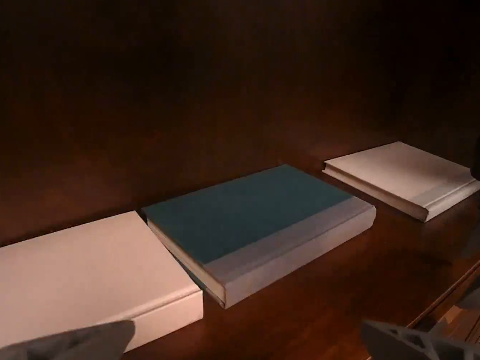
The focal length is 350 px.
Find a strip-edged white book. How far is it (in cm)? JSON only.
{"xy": [404, 178], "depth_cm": 54.5}
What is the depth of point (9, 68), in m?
0.264
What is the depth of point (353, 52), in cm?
50.5
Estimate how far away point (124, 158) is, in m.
0.371
